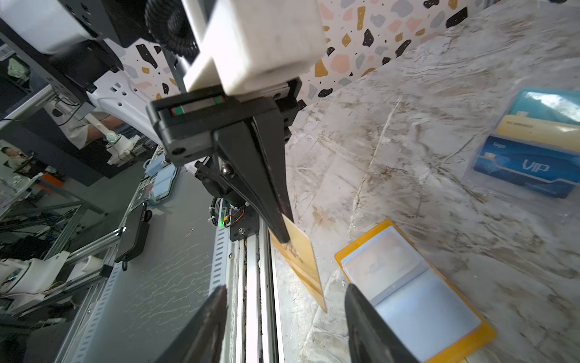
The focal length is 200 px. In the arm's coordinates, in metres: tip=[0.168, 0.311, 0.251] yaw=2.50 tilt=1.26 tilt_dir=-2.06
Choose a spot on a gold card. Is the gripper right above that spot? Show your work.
Gold card: at (302, 263)
Spot straight below the gripper: (363, 350)
Gap right in the picture ≈ -0.001 m
Gap up in the picture ≈ 0.027 m
Picture right, in the arm's axes = (cos(yaw), sin(yaw)) = (cos(2.50), sin(2.50)) = (-0.801, 0.598)
Picture up, in the arm's axes = (-sin(yaw), cos(yaw)) = (-0.598, -0.801)
Move = gap right · picture right + gap up · picture up = -0.001 · (-0.801, 0.598) + 0.027 · (-0.598, -0.801) = (-0.015, -0.022) m
Target = tip + move = (0.168, 0.311) + (-0.015, -0.022) = (0.153, 0.289) m
Distance to move = √((-0.015)² + (-0.022)²) = 0.027 m
Lined up (within 0.02 m)? 0.027 ≥ 0.02, so no
